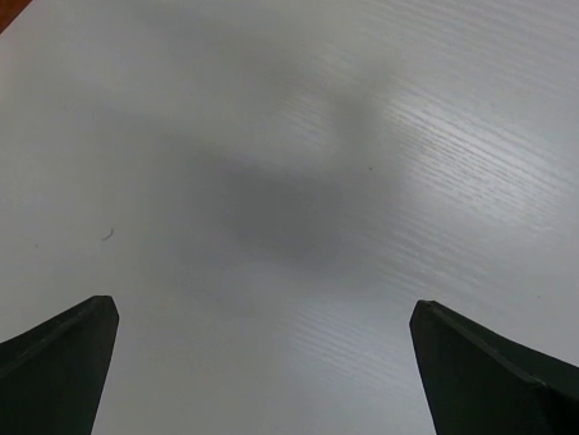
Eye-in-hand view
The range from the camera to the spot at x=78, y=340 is 12 centimetres.
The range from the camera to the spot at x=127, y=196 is 29 centimetres.
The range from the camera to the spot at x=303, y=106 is 27 centimetres.
